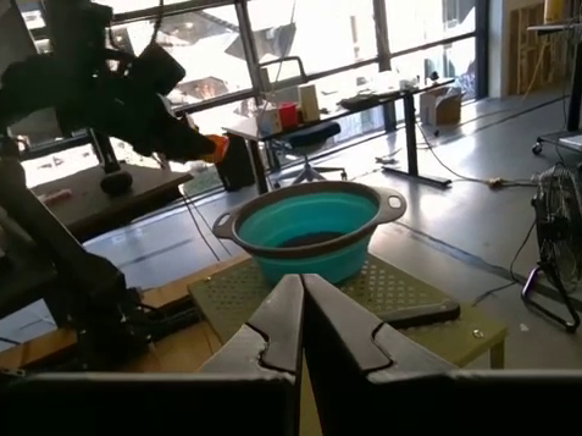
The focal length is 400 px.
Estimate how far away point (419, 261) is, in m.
2.289
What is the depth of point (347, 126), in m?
4.329
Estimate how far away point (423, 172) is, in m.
3.399
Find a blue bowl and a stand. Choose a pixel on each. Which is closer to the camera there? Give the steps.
Blue bowl: at (303, 227), depth ≈ 59.5 cm
Stand: at (571, 324), depth ≈ 163.0 cm
Comparison: 59.5 < 163.0
Answer: blue bowl
